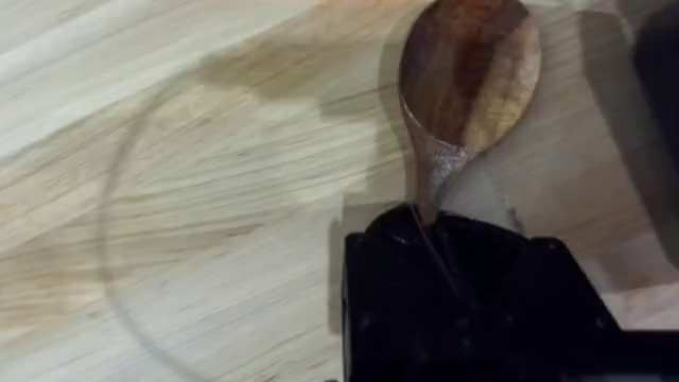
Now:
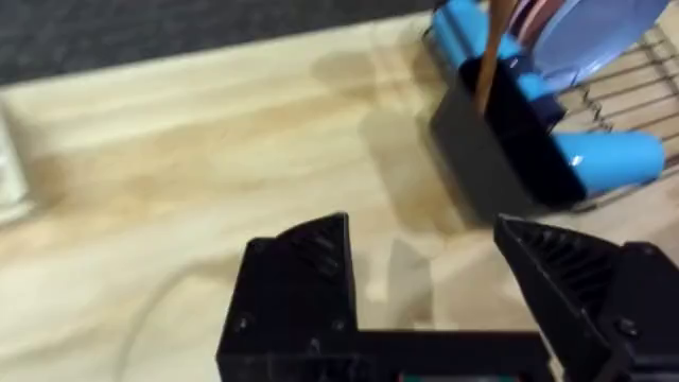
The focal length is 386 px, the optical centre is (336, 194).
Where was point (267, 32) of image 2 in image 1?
out of view
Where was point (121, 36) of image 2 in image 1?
out of view
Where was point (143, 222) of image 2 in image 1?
[63, 323]
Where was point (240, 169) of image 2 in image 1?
[209, 201]
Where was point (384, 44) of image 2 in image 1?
out of view
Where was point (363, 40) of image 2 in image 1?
out of view
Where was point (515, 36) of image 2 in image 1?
out of view
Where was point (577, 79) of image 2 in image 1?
out of view
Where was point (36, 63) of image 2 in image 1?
out of view
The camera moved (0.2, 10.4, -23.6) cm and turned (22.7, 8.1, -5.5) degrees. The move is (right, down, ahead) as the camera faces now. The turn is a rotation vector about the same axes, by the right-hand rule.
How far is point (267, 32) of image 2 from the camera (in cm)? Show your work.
In image 1: out of view, so can't triangulate
Depth by eye: about 159.5 cm
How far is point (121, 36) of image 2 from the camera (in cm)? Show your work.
In image 1: out of view, so can't triangulate
Depth by eye: about 148.1 cm
